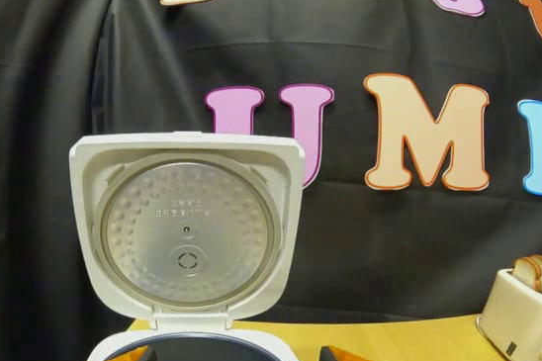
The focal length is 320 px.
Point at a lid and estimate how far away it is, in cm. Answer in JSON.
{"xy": [183, 196], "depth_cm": 29.8}
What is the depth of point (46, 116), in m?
0.560
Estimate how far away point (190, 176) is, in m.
0.289
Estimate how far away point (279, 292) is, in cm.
34.2
